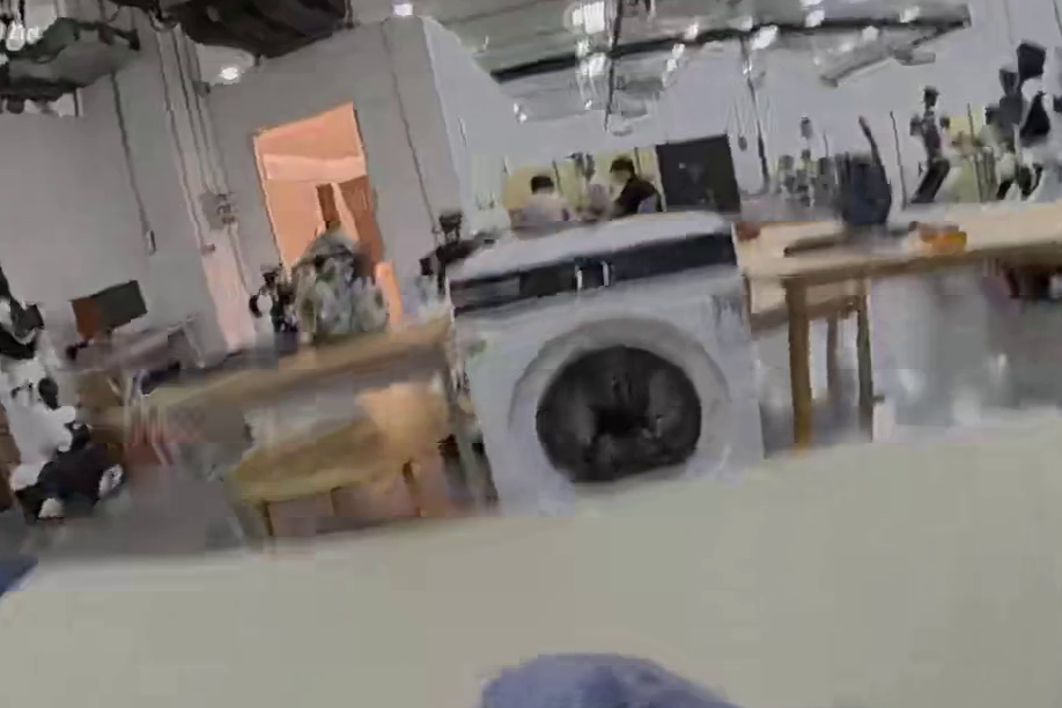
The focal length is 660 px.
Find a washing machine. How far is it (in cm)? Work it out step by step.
Location: (603, 347)
Opposite edges: (467, 383), (748, 331)
Size in the image = sqrt((748 - 467)^2 + (383 - 331)^2) = 286 px
Real size: about 58.5 cm
Distance = focal length * real size / size in the image = 660 * 58.5 / 286 = 135.0 cm
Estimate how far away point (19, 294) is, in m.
4.10
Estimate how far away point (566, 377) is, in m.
1.36
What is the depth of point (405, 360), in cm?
146.6
